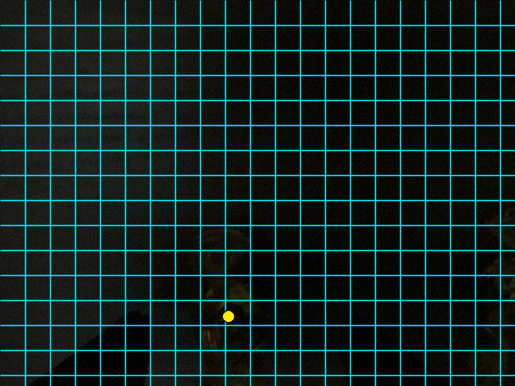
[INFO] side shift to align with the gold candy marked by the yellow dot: 6 millimeters to the left
